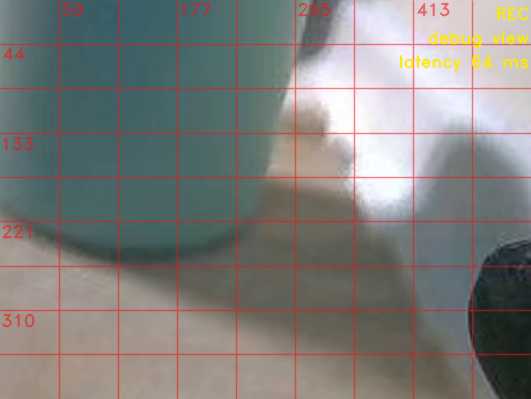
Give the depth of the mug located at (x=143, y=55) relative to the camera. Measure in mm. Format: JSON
{"answer_mm": 169}
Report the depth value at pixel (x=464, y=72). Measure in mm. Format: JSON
{"answer_mm": 248}
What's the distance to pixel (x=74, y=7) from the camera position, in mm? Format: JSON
{"answer_mm": 165}
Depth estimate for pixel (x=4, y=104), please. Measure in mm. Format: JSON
{"answer_mm": 185}
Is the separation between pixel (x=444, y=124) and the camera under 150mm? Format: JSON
{"answer": false}
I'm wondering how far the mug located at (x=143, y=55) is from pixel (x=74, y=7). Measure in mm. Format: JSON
{"answer_mm": 17}
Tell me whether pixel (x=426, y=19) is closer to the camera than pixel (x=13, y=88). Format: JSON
{"answer": false}
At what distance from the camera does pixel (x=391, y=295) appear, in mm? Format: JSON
{"answer_mm": 199}
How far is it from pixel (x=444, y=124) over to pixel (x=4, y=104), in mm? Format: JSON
{"answer_mm": 119}
